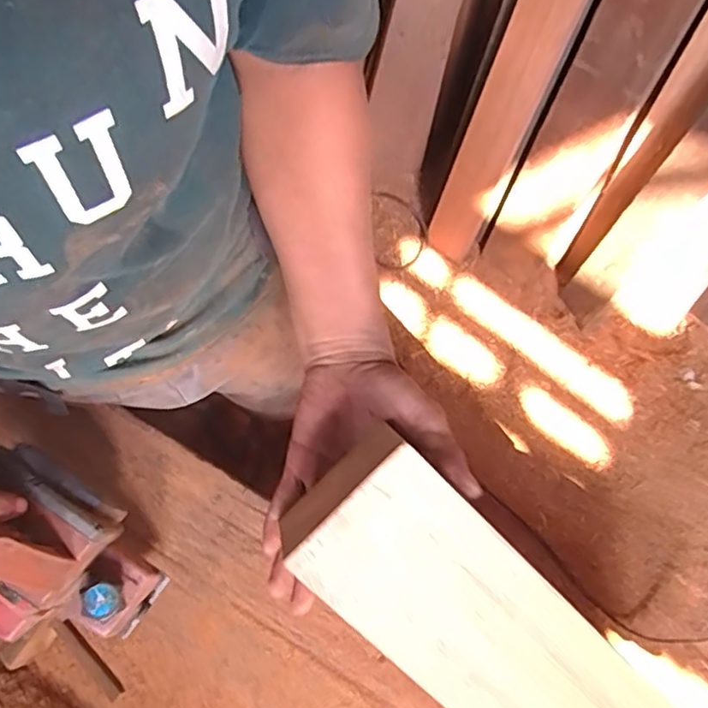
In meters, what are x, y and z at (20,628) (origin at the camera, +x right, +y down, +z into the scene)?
(-0.303, 0.251, 0.534)

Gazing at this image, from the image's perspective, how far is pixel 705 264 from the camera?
4.542ft

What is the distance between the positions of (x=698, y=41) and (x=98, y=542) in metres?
1.252

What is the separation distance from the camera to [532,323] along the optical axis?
155.6cm

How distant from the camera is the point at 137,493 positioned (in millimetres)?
704

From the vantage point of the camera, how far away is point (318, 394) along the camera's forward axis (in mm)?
456

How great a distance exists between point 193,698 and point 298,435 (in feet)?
1.913

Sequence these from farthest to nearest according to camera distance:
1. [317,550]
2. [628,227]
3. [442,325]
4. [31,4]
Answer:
[442,325] → [628,227] → [317,550] → [31,4]

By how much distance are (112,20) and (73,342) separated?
24.7cm

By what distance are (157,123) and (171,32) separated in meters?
0.041

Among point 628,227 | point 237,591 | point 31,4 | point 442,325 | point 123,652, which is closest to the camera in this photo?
point 31,4

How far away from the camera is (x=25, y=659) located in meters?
0.801

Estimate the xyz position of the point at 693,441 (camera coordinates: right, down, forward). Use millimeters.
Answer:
(770, 205, 1434)

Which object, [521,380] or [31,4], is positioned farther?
[521,380]

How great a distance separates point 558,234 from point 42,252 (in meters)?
1.335

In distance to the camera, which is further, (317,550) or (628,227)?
(628,227)

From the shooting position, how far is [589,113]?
125.7cm

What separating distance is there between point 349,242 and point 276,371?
12.63 inches

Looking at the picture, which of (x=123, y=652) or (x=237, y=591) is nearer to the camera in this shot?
(x=237, y=591)

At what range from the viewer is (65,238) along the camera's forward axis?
0.990 ft

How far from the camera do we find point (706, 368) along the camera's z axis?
4.905 feet

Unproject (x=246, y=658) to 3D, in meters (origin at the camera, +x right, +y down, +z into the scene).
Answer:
(-0.120, 0.338, 0.657)

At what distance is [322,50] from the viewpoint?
0.396 meters
